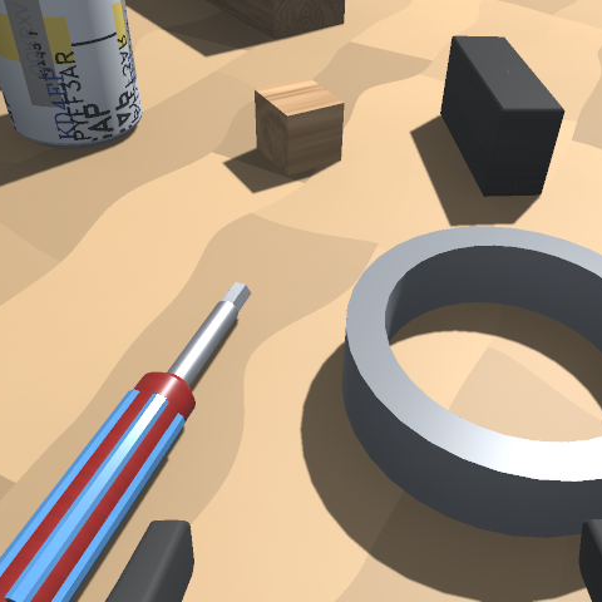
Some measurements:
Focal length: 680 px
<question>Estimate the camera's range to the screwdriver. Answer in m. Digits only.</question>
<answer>0.149</answer>
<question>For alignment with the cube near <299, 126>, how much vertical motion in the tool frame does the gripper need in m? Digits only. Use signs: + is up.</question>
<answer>0.053</answer>
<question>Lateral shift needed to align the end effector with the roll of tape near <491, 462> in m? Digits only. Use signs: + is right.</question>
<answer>0.024</answer>
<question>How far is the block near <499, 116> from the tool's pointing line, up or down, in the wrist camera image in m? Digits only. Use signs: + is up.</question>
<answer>0.058</answer>
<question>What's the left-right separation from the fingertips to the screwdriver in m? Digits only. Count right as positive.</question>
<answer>-0.061</answer>
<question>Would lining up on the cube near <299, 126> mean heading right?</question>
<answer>no</answer>
